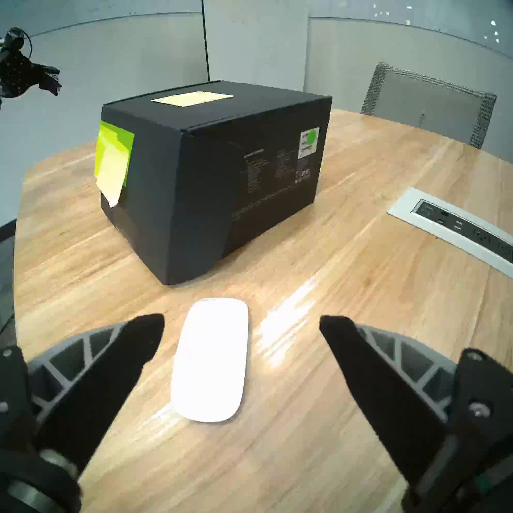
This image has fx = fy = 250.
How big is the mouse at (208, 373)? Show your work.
Real size ~ 11.0 cm
Endpoints: (201, 422), (220, 297)
Size in pixels = sqrt((220 - 201)**2 + (422 - 297)**2) = 126 px
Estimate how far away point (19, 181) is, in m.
1.510
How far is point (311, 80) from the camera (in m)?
2.521
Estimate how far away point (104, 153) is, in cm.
31.8
